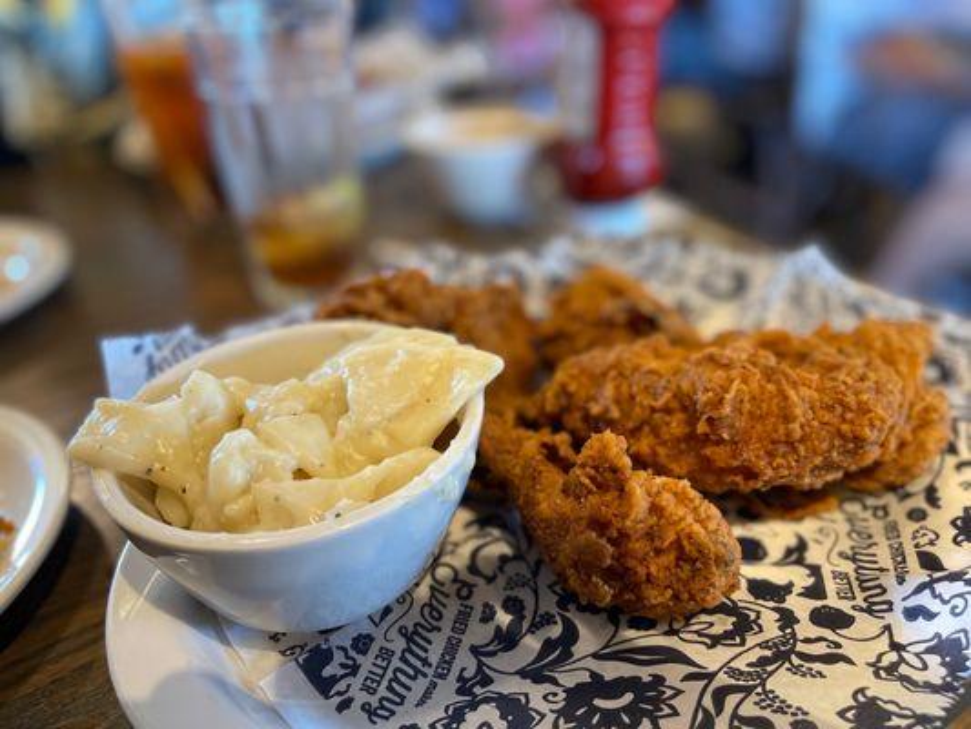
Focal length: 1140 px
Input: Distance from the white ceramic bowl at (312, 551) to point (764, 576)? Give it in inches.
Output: Approximately 5.1 in.
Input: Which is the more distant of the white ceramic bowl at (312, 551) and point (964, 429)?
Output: Point (964, 429).
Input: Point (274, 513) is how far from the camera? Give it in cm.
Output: Approximately 28.4 cm.
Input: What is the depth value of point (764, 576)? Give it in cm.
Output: Approximately 32.2 cm.
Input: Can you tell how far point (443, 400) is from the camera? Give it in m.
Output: Approximately 0.306 m.
